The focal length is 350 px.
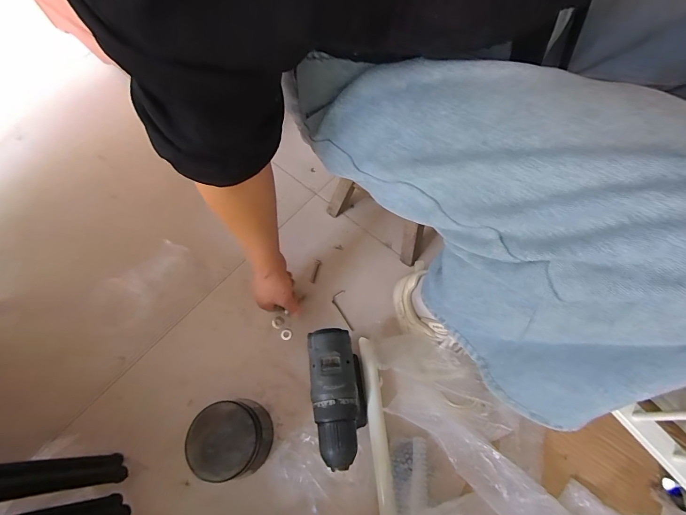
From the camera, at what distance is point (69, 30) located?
3.285 feet

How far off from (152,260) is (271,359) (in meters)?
0.28

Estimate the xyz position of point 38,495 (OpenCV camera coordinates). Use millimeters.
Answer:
(-362, 282, 416)

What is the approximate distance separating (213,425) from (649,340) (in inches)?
19.25

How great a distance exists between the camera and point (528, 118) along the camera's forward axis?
21.6 centimetres

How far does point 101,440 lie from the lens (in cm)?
55.1

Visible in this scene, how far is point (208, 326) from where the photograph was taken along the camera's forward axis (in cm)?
63.3

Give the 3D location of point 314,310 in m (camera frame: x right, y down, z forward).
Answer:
(-0.053, 0.098, 0.644)

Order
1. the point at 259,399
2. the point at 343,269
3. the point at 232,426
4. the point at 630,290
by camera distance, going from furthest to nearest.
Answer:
the point at 343,269
the point at 259,399
the point at 232,426
the point at 630,290

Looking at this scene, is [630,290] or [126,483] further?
[126,483]

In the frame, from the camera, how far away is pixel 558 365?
0.31 m

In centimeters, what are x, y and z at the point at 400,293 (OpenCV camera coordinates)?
(9.5, 6.1, 58.5)

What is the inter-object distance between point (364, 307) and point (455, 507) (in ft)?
1.05

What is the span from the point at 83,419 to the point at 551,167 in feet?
2.38

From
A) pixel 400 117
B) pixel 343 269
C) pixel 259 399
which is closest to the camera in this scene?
pixel 400 117

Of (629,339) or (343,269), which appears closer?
(629,339)

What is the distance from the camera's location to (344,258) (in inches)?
27.28

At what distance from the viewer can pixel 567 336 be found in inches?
9.65

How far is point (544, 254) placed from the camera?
20.5cm

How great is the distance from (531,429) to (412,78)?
539 millimetres

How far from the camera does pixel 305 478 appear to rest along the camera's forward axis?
1.708 ft

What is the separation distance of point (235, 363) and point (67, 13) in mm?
1070

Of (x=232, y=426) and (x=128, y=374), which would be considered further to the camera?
(x=128, y=374)
